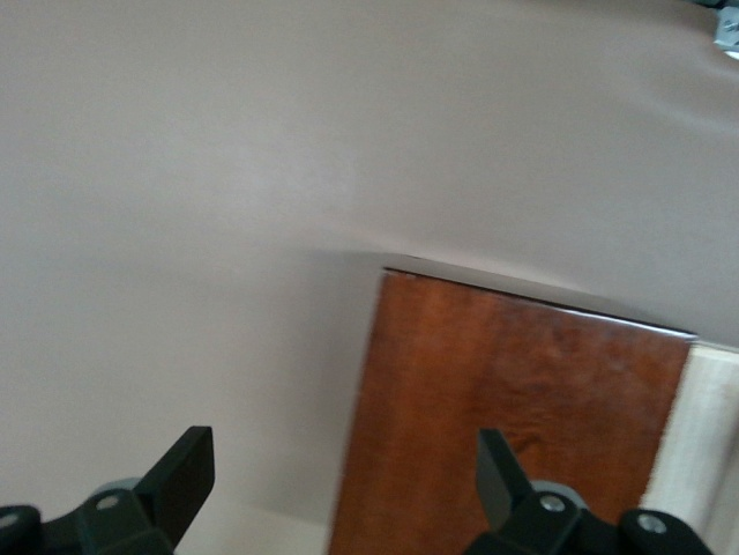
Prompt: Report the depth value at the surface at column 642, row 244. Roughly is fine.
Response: 55 cm.

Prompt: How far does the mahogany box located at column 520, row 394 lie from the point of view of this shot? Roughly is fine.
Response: 38 cm.

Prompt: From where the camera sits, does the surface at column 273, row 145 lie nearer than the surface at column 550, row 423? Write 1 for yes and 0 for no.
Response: 0

